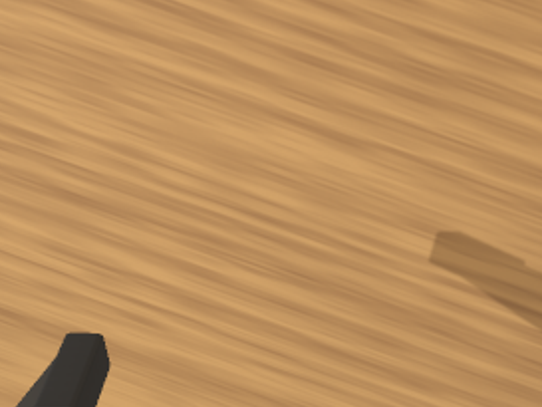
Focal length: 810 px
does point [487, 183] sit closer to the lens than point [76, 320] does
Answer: yes
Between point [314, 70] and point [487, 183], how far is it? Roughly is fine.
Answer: roughly 6 cm
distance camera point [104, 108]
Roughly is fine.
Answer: About 25 cm.
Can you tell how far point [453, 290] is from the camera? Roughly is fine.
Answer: 24 cm or so.
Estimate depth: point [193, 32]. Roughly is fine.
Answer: Approximately 23 cm.
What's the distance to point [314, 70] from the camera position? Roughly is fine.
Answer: Its depth is about 23 cm.
